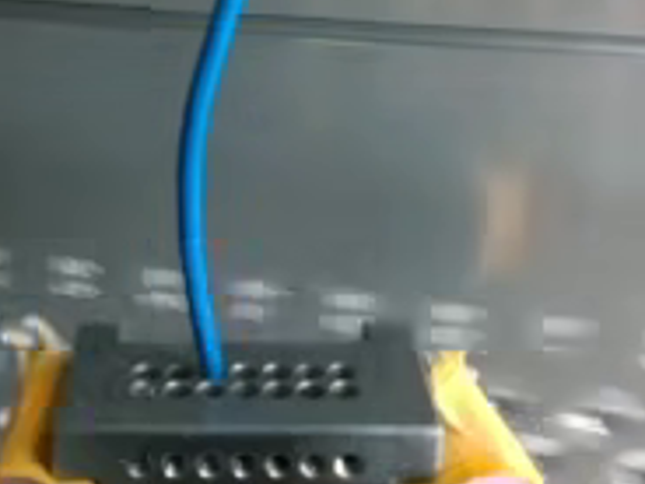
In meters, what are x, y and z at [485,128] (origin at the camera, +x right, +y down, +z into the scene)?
(0.030, -0.021, 0.198)

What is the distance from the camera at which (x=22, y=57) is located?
0.209m

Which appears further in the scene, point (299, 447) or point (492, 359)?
point (492, 359)

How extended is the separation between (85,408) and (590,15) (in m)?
0.124

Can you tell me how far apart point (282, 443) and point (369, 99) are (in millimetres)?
107

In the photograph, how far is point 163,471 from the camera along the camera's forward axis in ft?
0.347

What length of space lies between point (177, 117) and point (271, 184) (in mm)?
23

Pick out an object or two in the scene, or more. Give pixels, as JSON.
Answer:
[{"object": "blue cable", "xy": [184, 159]}]

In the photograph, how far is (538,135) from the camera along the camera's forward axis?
197 mm

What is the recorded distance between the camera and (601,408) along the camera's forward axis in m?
0.209

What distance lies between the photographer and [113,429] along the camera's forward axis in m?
0.104

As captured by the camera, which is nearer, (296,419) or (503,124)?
(296,419)

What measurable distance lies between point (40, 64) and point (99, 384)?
4.57 inches

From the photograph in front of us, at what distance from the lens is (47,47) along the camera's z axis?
0.208 metres

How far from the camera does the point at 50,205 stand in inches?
8.53

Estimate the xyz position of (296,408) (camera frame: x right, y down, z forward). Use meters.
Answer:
(-0.003, 0.017, 0.108)

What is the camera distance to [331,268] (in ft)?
0.690
